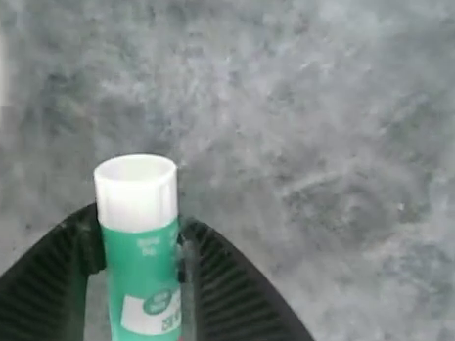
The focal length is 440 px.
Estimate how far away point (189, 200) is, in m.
0.134
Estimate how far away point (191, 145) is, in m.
0.129
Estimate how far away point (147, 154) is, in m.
0.129
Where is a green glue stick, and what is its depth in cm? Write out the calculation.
Location: (139, 260)
Endpoints: (107, 273), (179, 269)
Apparent size = √((179 − 107)² + (273 − 269)²) = 72 px
True size ≈ 2.0 cm
Distance from the camera = focal length × true size / apparent size = 440 × 2.0 / 72 = 12.2 cm
